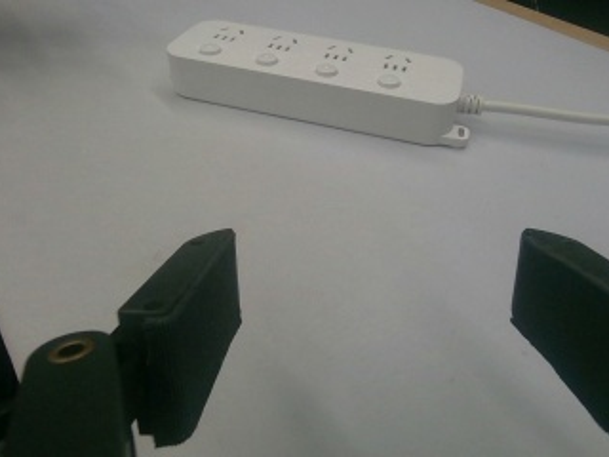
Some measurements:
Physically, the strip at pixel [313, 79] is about 0.19 m in length.
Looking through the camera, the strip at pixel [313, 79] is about 0.26 m away.
